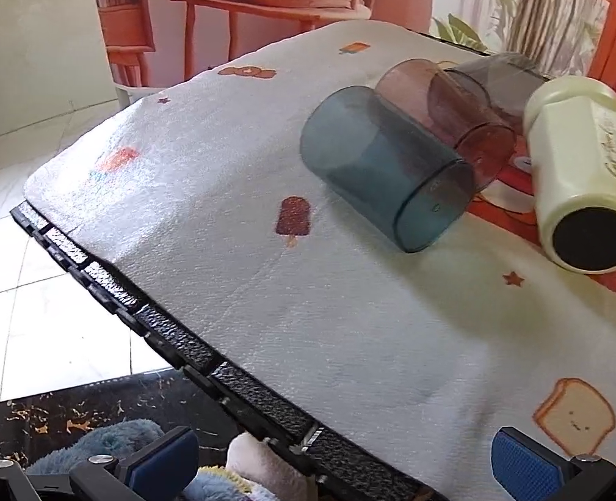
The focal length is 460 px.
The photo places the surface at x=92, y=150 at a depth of 35.3 centimetres.
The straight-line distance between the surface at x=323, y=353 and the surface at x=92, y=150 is 27.1 centimetres.
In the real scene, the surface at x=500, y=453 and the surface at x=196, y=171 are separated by 27.6 centimetres, point to point.
